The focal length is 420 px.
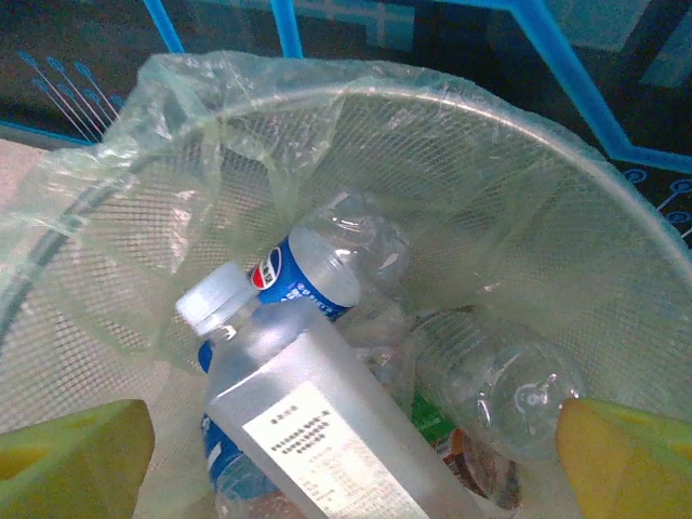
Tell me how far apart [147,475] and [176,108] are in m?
0.177

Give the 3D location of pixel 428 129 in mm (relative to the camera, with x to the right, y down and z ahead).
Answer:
(41, -67, 212)

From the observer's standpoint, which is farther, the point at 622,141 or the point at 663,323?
the point at 622,141

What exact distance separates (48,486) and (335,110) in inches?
7.24

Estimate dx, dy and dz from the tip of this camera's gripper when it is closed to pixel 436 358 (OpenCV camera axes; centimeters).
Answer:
(5.4, 2.5, 17.3)

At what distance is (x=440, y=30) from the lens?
28.1cm

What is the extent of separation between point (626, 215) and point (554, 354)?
9.1 cm

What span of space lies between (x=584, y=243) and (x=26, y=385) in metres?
0.237

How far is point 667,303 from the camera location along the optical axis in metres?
0.156

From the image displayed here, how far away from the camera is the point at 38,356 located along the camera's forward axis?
0.532 ft

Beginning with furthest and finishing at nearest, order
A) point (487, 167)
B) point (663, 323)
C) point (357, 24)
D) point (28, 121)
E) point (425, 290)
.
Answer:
point (28, 121)
point (425, 290)
point (357, 24)
point (487, 167)
point (663, 323)

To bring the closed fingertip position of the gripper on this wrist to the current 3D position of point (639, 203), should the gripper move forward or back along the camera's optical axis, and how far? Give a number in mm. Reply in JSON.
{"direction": "forward", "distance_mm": 70}

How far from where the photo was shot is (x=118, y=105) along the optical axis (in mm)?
482

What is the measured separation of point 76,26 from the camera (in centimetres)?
38.6

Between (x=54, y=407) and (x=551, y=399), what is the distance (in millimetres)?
225

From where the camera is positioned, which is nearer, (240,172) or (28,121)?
(240,172)

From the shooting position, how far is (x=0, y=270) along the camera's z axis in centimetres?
16.3

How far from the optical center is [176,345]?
0.250 m

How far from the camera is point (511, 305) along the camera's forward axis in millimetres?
269

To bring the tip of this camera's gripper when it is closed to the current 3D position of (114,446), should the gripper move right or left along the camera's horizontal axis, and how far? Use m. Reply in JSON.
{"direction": "left", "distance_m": 0.045}

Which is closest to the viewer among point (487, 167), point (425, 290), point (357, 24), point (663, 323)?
point (663, 323)

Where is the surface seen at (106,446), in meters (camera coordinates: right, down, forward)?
(-0.044, 0.033, 0.077)

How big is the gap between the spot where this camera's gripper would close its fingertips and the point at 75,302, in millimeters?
146

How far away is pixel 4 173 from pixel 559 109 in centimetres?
65.8

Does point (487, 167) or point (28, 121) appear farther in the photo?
point (28, 121)

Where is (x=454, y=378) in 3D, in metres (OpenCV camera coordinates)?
(0.061, 0.066, 0.242)

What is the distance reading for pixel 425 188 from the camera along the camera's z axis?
0.822 feet
